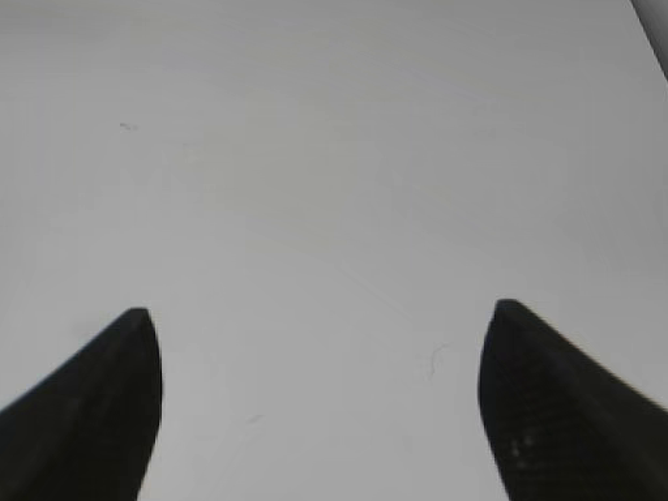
Which sits further from the lens, the spot at 232,21 or the spot at 471,204? the spot at 232,21
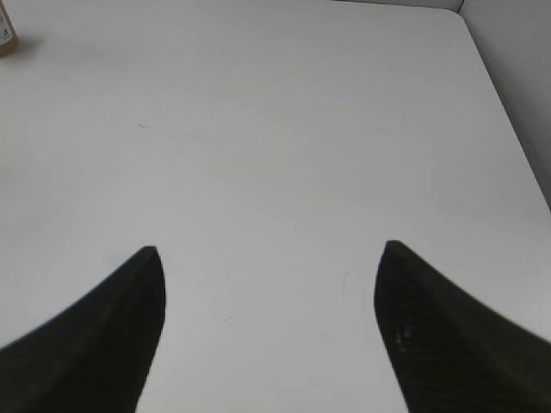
Which sits further from the lens, the spot at 62,175 or the spot at 399,372? the spot at 62,175
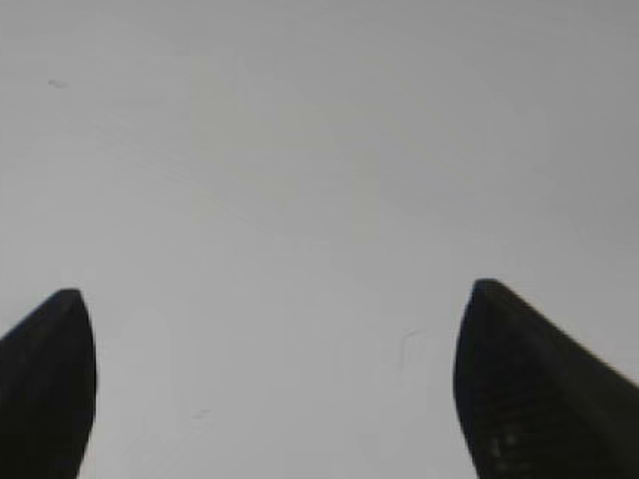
Which sits further from the lens, the spot at 270,218 or the spot at 614,391? the spot at 270,218
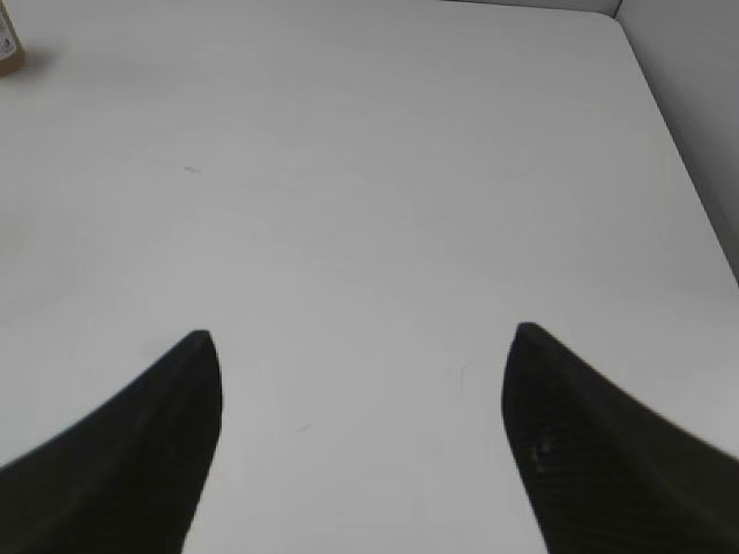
Which sits further from the lens, the spot at 247,517 or the spot at 377,304? the spot at 377,304
